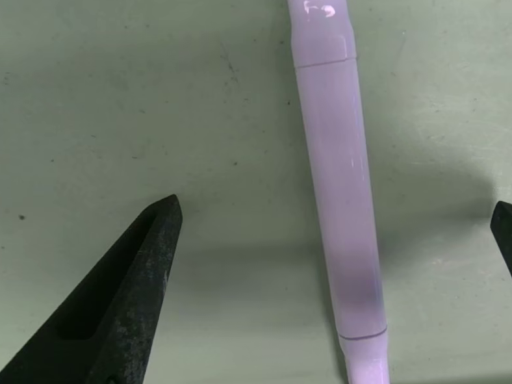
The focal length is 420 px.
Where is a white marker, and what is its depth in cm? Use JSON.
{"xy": [321, 28], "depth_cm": 9.8}
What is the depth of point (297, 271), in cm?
13.7
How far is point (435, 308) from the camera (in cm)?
14.5
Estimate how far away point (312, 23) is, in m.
0.099
